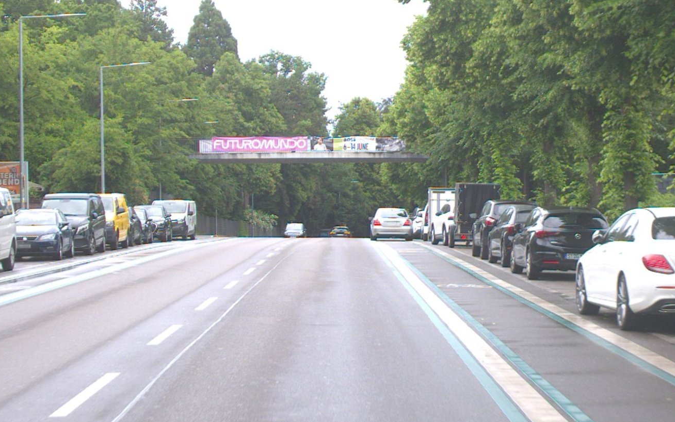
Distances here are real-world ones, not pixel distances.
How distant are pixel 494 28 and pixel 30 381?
144 ft

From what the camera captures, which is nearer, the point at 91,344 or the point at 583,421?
the point at 583,421

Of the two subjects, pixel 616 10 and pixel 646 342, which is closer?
pixel 646 342

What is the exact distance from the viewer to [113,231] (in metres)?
55.0

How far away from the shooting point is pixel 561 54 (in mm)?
49215

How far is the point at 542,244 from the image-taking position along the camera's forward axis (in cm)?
3540

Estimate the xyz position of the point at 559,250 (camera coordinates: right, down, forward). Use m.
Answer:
(4.31, 0.77, 34.33)

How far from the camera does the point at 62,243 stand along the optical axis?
49.3m

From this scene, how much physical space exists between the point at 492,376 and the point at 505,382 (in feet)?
1.21

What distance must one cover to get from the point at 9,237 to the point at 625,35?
15138 mm

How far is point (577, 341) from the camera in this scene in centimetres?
1862

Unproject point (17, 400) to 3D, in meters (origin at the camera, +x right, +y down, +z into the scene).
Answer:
(-2.36, 1.39, 13.08)

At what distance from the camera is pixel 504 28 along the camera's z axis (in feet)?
184

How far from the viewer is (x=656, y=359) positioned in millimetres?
16535

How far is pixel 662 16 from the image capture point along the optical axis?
3519 centimetres

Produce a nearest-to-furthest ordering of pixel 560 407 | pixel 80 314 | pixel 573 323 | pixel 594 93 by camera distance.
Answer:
pixel 560 407 < pixel 573 323 < pixel 80 314 < pixel 594 93

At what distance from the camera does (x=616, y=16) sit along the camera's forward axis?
35261mm

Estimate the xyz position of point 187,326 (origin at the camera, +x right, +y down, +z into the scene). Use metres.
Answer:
(-1.73, 1.32, 20.35)

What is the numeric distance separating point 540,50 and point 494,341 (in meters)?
32.3

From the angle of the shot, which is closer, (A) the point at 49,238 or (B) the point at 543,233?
(B) the point at 543,233

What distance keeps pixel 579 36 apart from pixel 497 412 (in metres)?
30.4

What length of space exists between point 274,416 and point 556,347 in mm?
6333

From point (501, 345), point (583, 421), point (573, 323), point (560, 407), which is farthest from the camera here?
point (573, 323)
